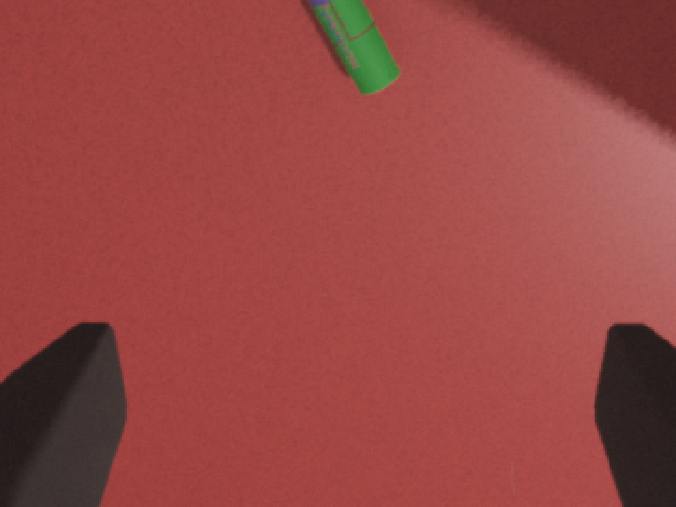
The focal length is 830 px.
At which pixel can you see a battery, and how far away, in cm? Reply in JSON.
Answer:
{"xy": [339, 10], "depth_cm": 23.8}

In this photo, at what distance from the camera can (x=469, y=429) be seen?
0.339m

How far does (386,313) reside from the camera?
0.311 m

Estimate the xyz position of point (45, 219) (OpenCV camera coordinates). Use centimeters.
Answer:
(-10.3, -1.2, 29.2)

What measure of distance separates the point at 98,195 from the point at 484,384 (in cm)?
16.2

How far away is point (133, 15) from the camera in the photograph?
0.255 meters

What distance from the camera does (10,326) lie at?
1.038ft

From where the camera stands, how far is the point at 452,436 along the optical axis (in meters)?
0.341

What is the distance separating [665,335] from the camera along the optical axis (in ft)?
1.029

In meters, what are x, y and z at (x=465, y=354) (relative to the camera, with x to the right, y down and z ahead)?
(0.049, 0.039, 0.320)

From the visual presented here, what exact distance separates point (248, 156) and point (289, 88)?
0.028 m

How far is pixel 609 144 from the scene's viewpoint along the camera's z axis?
274 millimetres

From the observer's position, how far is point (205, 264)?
0.987 ft
